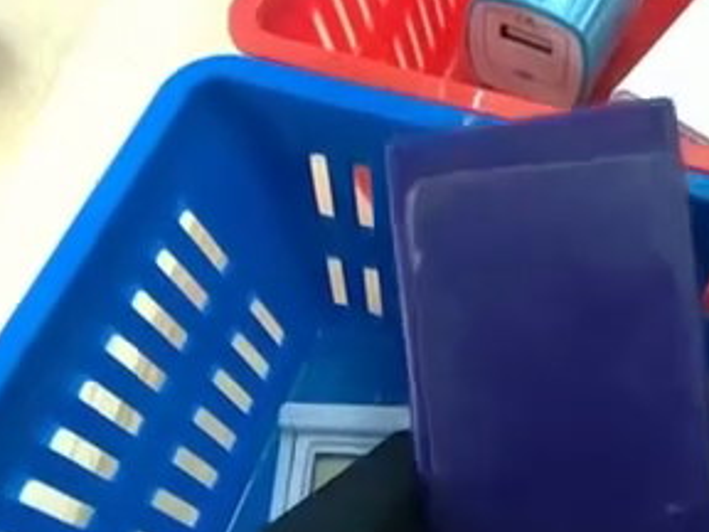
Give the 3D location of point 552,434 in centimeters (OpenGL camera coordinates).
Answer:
(2.2, -1.9, -8.5)

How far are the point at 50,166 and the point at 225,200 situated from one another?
81 mm

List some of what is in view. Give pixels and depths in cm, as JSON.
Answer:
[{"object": "dark purple-blue flat rectangle", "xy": [562, 338], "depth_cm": 8.5}, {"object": "blue perforated tray", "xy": [75, 412], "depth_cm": 10.8}]

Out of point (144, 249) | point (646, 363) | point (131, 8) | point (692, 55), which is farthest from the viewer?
point (131, 8)

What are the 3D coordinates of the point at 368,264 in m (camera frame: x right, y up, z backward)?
(0.003, 0.000, -0.141)

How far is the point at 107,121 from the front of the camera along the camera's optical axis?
19.6 centimetres

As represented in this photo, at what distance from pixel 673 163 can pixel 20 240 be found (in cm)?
14.2

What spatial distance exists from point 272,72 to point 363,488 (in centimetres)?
6.2

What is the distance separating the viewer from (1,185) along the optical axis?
190 millimetres

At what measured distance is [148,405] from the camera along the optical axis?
120 millimetres

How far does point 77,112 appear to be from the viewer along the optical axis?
0.198 meters

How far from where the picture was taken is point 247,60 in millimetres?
119

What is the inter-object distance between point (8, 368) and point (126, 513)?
3.1cm

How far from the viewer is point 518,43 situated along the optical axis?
16.6 cm

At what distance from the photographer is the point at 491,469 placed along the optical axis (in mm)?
86

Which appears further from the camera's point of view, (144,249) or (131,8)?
(131,8)

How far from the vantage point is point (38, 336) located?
0.101 metres

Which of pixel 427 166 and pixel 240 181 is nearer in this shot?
pixel 427 166
